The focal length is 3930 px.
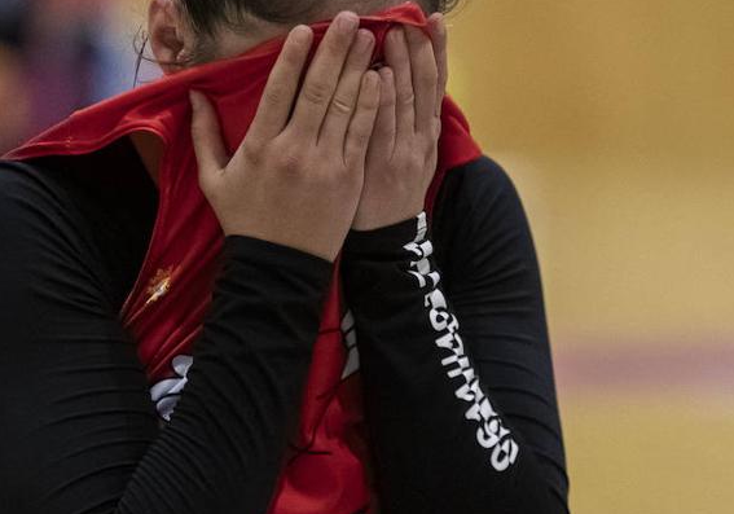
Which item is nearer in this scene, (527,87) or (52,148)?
(52,148)

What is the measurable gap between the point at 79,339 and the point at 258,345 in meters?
0.12

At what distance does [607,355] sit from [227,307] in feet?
42.2

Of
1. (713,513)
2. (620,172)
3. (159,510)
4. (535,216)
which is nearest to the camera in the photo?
(159,510)

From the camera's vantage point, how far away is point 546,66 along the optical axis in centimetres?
2961

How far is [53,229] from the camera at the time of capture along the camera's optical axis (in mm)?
2550

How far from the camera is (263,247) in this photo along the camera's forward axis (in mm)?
2504

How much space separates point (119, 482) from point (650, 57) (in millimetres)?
27563

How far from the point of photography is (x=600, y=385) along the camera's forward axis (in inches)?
559

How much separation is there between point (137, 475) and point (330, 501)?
18 cm

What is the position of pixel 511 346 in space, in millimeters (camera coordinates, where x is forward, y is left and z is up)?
(2830, -105, -64)

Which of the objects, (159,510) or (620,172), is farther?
(620,172)

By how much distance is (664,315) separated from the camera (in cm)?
1718

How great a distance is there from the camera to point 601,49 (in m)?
29.7

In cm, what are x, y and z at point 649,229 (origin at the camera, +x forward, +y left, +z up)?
(2269, -163, 16)

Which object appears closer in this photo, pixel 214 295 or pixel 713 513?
pixel 214 295

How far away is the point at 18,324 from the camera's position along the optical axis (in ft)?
8.18

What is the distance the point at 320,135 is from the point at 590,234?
64.2ft

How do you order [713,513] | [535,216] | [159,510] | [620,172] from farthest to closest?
[620,172]
[535,216]
[713,513]
[159,510]

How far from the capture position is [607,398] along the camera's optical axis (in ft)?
45.1

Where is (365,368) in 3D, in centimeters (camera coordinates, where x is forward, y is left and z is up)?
(258, 0, -7)

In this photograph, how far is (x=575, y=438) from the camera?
41.2ft

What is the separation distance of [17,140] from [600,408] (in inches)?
273
